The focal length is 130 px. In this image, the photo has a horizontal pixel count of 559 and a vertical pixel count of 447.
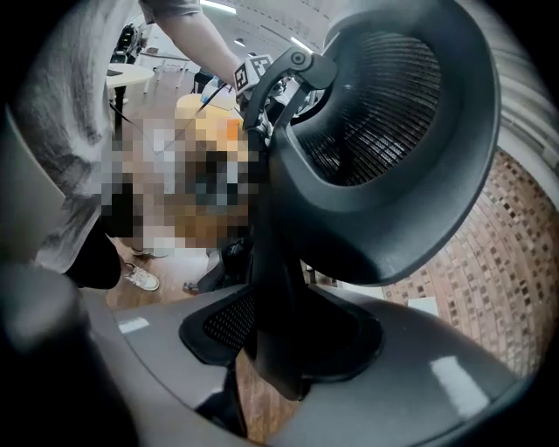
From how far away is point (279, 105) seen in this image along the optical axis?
0.244m
